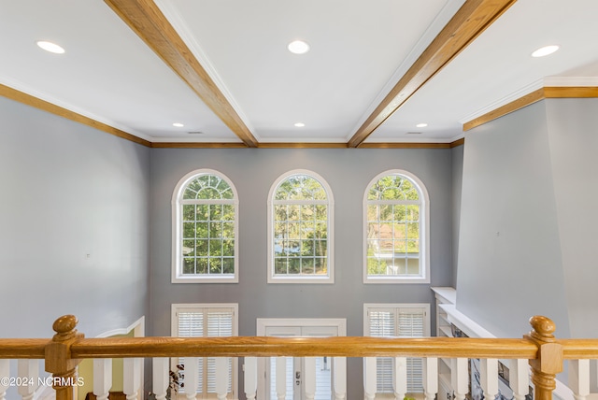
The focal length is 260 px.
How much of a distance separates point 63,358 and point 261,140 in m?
3.59

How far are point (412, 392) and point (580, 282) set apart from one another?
2.89m

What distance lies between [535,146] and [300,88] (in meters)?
2.12

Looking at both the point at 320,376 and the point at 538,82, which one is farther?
the point at 538,82

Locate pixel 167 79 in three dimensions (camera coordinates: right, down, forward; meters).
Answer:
(-1.10, -1.00, 2.16)

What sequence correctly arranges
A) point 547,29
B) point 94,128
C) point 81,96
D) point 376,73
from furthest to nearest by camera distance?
point 94,128, point 81,96, point 376,73, point 547,29

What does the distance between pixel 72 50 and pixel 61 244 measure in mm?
1933

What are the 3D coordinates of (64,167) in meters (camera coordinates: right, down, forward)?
(-2.43, -0.33, 2.67)

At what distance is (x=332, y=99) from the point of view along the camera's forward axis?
8.41 ft

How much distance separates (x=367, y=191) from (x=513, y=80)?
233 centimetres

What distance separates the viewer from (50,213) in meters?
2.54

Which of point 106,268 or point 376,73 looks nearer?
point 376,73

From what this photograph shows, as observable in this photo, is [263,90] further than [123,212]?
No

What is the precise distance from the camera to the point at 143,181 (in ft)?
13.3

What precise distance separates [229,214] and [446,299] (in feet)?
11.8

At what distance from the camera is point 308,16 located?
143cm

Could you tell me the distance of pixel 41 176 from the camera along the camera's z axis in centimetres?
243

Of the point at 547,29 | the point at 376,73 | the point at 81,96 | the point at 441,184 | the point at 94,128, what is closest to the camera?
the point at 547,29

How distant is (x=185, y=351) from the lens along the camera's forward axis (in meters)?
0.94

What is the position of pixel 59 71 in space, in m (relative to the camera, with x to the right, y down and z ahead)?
(-1.89, -1.01, 2.03)

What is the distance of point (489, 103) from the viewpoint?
263cm

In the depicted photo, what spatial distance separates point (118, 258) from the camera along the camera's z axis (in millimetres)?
3482

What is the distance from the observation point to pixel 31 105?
7.66ft
